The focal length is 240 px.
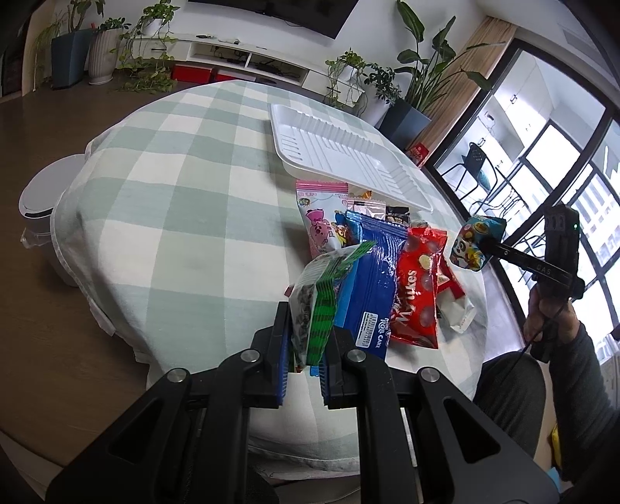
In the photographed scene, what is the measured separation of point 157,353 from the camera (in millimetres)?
120

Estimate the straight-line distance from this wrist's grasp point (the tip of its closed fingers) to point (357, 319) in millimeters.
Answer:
50

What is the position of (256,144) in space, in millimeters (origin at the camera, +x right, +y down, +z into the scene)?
(-63, -143, 307)

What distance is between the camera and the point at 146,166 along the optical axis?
201 mm

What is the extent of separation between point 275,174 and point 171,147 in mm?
134

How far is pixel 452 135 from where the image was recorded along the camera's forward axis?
2197mm

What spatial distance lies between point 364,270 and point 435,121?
2802 mm

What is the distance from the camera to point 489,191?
2247 millimetres

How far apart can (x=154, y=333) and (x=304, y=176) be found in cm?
22.0

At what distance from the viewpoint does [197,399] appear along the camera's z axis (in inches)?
2.41

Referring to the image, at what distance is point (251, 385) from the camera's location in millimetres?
66

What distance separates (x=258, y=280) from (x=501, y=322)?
6.897 ft

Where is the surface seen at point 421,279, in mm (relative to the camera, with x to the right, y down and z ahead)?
(98, 26, 179)

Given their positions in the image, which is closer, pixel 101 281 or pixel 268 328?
pixel 268 328

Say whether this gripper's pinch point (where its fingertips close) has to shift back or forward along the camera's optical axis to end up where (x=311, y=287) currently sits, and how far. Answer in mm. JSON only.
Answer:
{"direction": "back", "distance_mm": 37}

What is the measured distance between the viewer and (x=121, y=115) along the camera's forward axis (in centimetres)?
93.9

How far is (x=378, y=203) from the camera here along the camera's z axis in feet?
0.73

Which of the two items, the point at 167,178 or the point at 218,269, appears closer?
the point at 218,269

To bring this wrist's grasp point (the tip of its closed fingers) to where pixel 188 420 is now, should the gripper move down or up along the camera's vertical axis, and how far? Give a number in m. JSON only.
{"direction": "down", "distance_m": 0.018}

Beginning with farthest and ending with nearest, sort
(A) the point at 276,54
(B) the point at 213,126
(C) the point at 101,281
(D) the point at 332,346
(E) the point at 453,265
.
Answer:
(A) the point at 276,54, (E) the point at 453,265, (B) the point at 213,126, (C) the point at 101,281, (D) the point at 332,346

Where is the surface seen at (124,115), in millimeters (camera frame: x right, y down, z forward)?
(-1048, -785, 955)

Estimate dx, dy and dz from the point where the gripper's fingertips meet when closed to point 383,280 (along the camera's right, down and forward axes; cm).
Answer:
(6.0, -1.1, 3.9)

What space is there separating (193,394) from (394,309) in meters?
0.16

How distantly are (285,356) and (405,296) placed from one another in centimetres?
13.0

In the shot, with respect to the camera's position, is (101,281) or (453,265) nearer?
(101,281)

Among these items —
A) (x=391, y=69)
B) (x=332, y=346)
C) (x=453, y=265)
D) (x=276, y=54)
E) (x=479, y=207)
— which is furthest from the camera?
(x=479, y=207)

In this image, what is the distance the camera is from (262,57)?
1.56m
